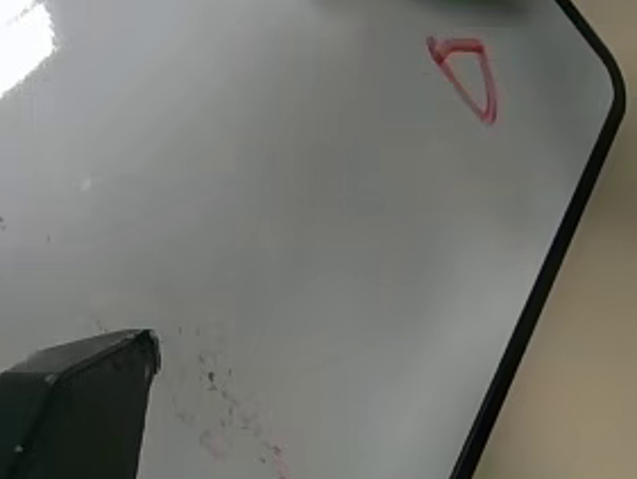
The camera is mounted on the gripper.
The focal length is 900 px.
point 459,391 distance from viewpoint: 0.195 metres
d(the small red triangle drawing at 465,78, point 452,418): 0.077 metres
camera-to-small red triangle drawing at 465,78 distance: 0.206 metres
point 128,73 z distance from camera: 0.163 metres
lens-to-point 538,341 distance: 0.202 metres
